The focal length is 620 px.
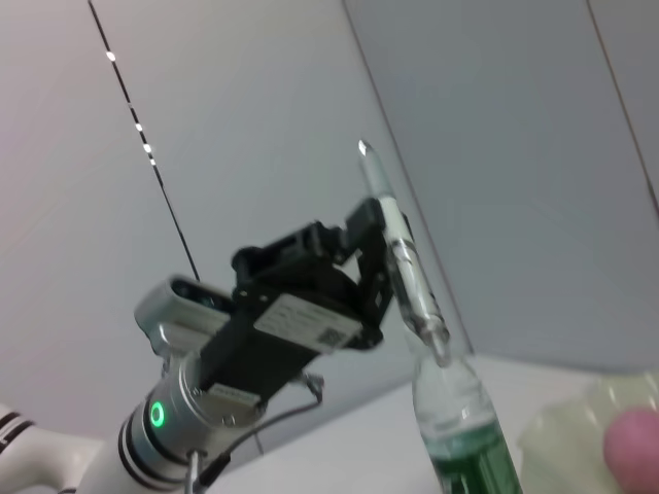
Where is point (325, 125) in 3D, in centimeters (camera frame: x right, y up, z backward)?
(-1.6, 18.8, -94.7)

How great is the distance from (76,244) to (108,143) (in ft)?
0.48

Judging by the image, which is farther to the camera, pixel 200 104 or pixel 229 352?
pixel 200 104

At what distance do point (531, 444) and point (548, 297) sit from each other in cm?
30.0

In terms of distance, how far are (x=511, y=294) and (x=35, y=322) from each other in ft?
2.05

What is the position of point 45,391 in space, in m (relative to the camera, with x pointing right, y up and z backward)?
(-0.374, -0.184, -0.810)

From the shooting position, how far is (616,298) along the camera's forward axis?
676mm

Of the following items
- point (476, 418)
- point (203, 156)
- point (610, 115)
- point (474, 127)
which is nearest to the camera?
point (476, 418)

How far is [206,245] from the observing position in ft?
2.92

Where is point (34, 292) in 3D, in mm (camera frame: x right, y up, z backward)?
(-392, -57, -818)

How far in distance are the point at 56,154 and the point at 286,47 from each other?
0.36 metres

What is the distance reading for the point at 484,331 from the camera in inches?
36.57

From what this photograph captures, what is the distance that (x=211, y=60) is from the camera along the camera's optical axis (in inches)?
35.88

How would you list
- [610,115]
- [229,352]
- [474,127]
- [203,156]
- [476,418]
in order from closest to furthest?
[229,352] < [476,418] < [610,115] < [474,127] < [203,156]

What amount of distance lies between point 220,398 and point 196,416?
1.7cm

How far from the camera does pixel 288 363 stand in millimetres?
368

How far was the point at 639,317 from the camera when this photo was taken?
656 mm

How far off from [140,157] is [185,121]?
3.25 inches

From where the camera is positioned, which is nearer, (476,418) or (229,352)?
(229,352)

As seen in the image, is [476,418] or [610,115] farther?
[610,115]

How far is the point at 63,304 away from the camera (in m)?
0.83

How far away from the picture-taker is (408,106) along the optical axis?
2.961 ft

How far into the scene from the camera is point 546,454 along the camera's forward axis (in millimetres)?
507
